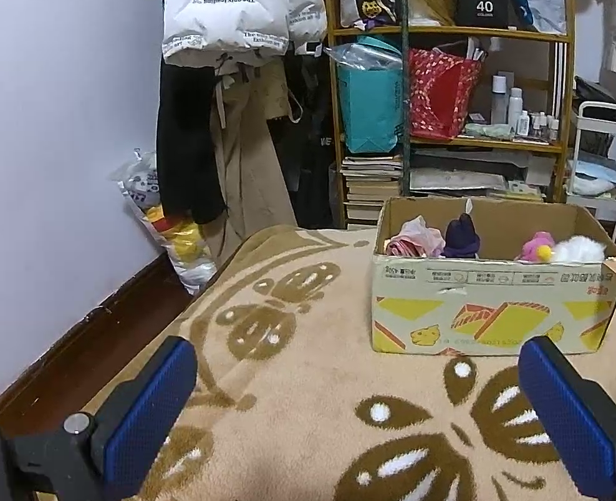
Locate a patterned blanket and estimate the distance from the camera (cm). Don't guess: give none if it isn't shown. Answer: (301, 384), 35.3 cm
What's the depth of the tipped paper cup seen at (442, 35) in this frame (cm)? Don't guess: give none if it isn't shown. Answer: none
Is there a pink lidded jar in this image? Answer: No
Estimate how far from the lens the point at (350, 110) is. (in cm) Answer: 102.1 cm
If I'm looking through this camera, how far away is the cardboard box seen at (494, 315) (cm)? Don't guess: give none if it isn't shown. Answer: 31.7 cm
